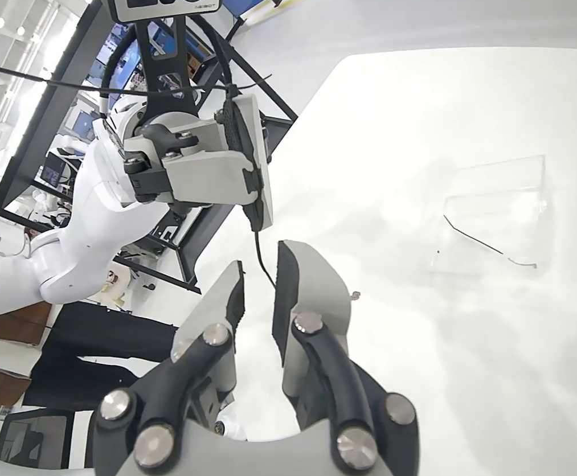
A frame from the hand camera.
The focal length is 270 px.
<question>For the surface at <379, 134> and the sheet at pixel <526, 185>, which is farther from the camera?</question>
<answer>the surface at <379, 134></answer>
<question>For the surface at <440, 296> and the surface at <384, 251>, which is farther from the camera?</question>
<answer>the surface at <384, 251></answer>
<question>For the surface at <422, 302> and the surface at <8, 279>, which is farther from the camera?</question>
<answer>the surface at <8, 279></answer>
<question>For the surface at <397, 435> and the surface at <459, 220>, which is farther from the camera?</question>
<answer>the surface at <459, 220></answer>
<question>how far between the surface at <440, 296> and the sheet at pixel <526, 185>
Report lengths in centimeters.</question>
<answer>approx. 13.2 centimetres</answer>
